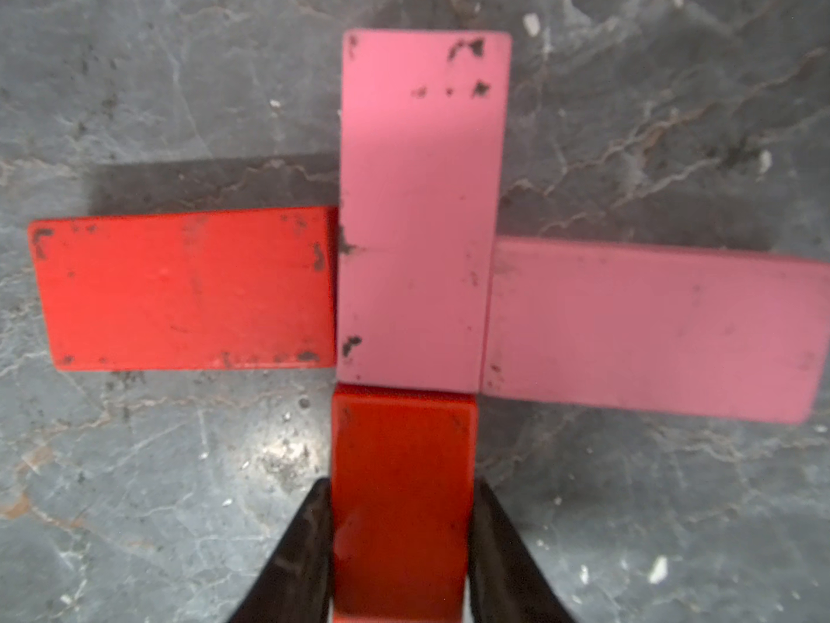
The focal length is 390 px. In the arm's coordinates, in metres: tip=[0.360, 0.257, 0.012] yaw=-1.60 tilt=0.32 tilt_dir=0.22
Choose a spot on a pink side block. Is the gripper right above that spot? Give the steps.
Pink side block: at (654, 328)
Where the gripper would land: (408, 497)
Offset right in the image ≈ 0.048 m
Offset up in the image ≈ 0.043 m
Image right, in the arm's axes = (cos(yaw), sin(yaw)) = (cos(-1.60), sin(-1.60)) = (-0.029, -1.000)
Image up, in the arm's axes = (-sin(yaw), cos(yaw)) = (1.000, -0.029)
Move = offset right × image right + offset up × image up = 0.048 × (-0.029, -1.000) + 0.043 × (1.000, -0.029) = (0.042, -0.049) m
Target = tip + move = (0.360, 0.257) + (0.042, -0.049) = (0.402, 0.208) m
Length of the move = √(0.042² + (-0.049)²) = 0.065 m
Lined up (within 0.02 m)? 0.065 ≥ 0.02, so no
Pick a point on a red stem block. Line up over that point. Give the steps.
Red stem block: at (403, 469)
Where the gripper would land: (408, 497)
Offset right in the image ≈ 0.001 m
Offset up in the image ≈ 0.017 m
Image right, in the arm's axes = (cos(yaw), sin(yaw)) = (cos(-1.60), sin(-1.60)) = (-0.029, -1.000)
Image up, in the arm's axes = (-sin(yaw), cos(yaw)) = (1.000, -0.029)
Move = offset right × image right + offset up × image up = 0.001 × (-0.029, -1.000) + 0.017 × (1.000, -0.029) = (0.017, -0.001) m
Target = tip + move = (0.360, 0.257) + (0.017, -0.001) = (0.377, 0.256) m
Length of the move = √(0.017² + (-0.001)²) = 0.017 m
Lined up before the move (within 0.02 m)? 0.017 < 0.02, so yes
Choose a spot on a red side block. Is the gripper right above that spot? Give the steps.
Red side block: at (187, 288)
Where the gripper would land: (408, 497)
Offset right in the image ≈ -0.043 m
Offset up in the image ≈ 0.049 m
Image right, in the arm's axes = (cos(yaw), sin(yaw)) = (cos(-1.60), sin(-1.60)) = (-0.029, -1.000)
Image up, in the arm's axes = (-sin(yaw), cos(yaw)) = (1.000, -0.029)
Move = offset right × image right + offset up × image up = -0.043 × (-0.029, -1.000) + 0.049 × (1.000, -0.029) = (0.050, 0.042) m
Target = tip + move = (0.360, 0.257) + (0.050, 0.042) = (0.410, 0.299) m
Length of the move = √(0.050² + 0.042²) = 0.065 m
Lined up (within 0.02 m)? 0.065 ≥ 0.02, so no
